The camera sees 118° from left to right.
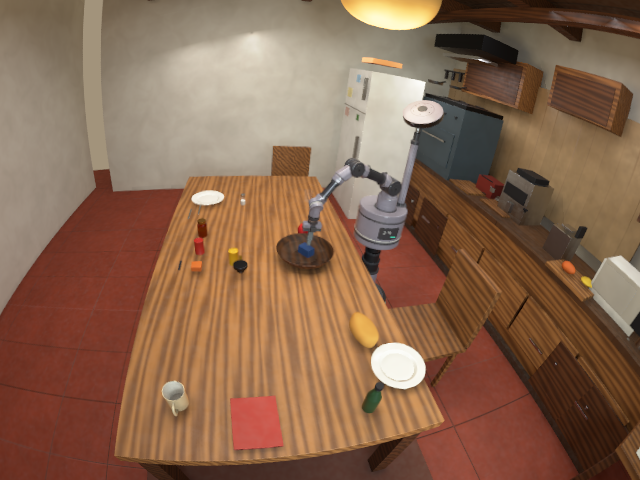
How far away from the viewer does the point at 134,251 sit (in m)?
3.013

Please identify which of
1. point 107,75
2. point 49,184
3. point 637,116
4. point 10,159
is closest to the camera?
point 637,116

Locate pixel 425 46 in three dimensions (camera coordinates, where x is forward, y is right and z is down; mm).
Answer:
(3992, 1640, -3007)

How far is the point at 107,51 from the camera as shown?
303.9 centimetres

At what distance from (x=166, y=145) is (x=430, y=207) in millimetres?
3747

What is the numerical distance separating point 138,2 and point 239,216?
3552 mm

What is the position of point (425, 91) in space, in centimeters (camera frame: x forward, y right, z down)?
(441.9, 169.9, -239.2)

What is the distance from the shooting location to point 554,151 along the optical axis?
2597mm

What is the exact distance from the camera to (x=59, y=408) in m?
1.397

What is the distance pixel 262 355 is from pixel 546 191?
2.809 meters

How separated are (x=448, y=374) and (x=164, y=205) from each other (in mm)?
3972

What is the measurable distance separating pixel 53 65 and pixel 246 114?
2.872 metres

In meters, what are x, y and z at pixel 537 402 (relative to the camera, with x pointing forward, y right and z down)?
(1.880, 1.798, 1.343)

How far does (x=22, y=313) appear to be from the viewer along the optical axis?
1.934m

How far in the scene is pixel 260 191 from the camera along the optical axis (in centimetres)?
271.7

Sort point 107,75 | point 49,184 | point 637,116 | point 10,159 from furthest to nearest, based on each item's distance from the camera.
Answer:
point 107,75 → point 49,184 → point 10,159 → point 637,116

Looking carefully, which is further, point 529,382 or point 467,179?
point 467,179

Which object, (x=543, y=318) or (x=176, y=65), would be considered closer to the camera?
(x=543, y=318)

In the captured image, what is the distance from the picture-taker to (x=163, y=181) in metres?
4.323

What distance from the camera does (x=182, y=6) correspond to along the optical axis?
3.018m

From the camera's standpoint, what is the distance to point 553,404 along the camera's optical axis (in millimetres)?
1702

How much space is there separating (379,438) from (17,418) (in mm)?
2440
